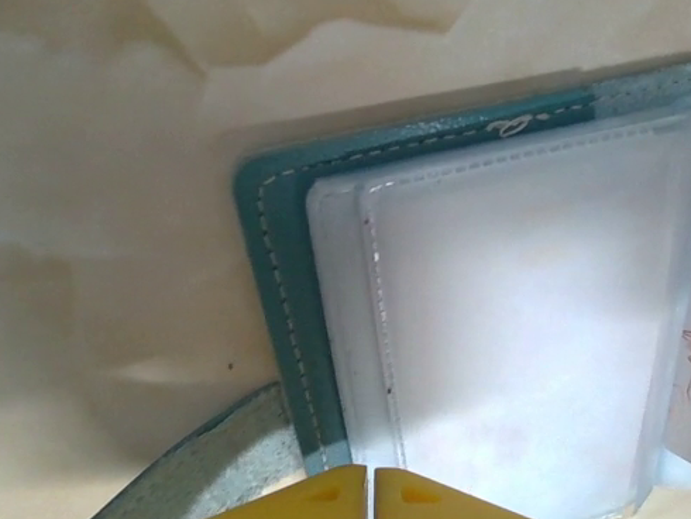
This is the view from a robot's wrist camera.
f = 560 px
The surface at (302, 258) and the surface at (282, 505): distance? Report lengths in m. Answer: The Euclidean distance from the surface at (302, 258) to the surface at (282, 505) measures 0.037 metres.
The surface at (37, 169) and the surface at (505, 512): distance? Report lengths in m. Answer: The Euclidean distance from the surface at (37, 169) to the surface at (505, 512) measures 0.078 metres.
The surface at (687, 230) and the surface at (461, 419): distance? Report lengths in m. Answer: The Euclidean distance from the surface at (687, 230) to the surface at (461, 419) measures 0.055 metres.
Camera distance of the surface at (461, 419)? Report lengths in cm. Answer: Along the camera's viewing axis, the surface at (461, 419) is 10.6 centimetres out.
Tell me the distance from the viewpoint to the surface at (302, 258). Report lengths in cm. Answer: The distance between the lens and the surface at (302, 258) is 8.9 centimetres.
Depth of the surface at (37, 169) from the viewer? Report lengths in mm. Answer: Relative to the camera, the surface at (37, 169) sits at a depth of 76 millimetres.
